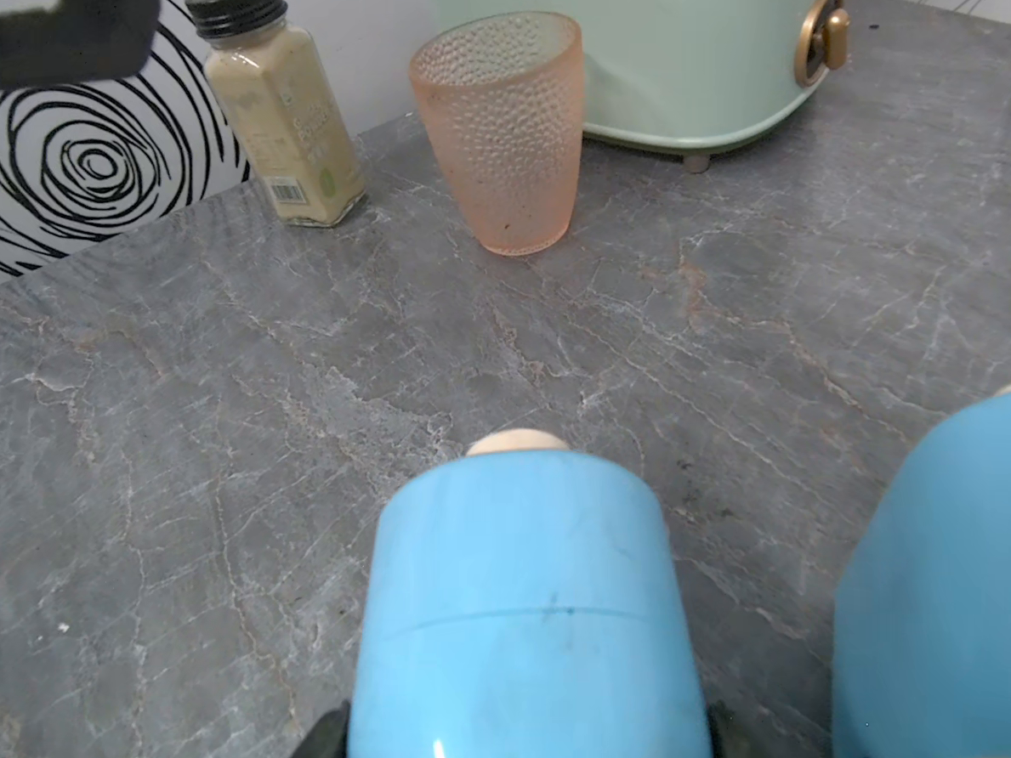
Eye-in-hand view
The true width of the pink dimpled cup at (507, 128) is 6.5 cm.
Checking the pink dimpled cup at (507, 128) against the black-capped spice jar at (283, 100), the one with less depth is the pink dimpled cup.
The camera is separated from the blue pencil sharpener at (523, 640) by 7.9 cm.
